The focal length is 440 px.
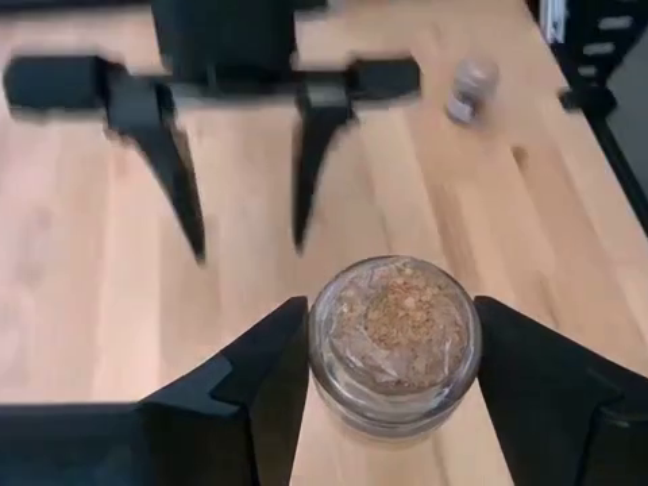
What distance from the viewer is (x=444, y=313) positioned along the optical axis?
0.308 ft

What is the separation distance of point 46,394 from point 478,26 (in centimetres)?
54.9

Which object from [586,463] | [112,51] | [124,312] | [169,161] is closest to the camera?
[586,463]

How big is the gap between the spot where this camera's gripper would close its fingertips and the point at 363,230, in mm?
272

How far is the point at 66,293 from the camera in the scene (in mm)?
354

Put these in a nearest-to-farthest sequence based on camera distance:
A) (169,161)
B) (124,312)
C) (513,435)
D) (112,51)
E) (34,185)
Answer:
(513,435)
(169,161)
(124,312)
(34,185)
(112,51)

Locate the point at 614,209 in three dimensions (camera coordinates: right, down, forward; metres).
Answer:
(0.268, -0.031, 0.386)

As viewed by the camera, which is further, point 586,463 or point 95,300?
point 95,300

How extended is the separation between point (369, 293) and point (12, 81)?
181mm

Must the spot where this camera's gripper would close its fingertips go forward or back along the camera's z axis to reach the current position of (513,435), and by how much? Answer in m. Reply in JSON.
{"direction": "back", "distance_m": 0.028}

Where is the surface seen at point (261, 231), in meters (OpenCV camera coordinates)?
(-0.053, -0.010, 0.378)

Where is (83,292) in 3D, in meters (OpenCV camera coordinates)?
(-0.190, 0.039, 0.354)

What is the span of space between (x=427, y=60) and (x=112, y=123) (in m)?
0.371

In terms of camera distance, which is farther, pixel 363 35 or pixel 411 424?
pixel 363 35

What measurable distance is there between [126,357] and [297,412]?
0.285m

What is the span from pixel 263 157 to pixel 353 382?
347mm

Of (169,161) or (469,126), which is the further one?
(469,126)

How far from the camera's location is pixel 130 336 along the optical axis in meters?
0.338

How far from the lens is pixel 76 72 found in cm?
19.1

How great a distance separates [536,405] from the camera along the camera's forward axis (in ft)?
0.237

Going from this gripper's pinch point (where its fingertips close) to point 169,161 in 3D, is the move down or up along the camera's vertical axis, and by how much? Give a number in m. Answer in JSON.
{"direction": "up", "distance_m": 0.059}

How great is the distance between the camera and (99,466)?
37 mm

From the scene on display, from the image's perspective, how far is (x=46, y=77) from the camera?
18.9 cm

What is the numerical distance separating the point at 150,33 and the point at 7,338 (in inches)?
13.31

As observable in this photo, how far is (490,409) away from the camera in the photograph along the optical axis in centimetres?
9.1

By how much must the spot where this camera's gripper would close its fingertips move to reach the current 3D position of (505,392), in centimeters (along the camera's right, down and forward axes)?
(1.9, 0.9, -2.5)

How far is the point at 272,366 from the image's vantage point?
2.75 inches
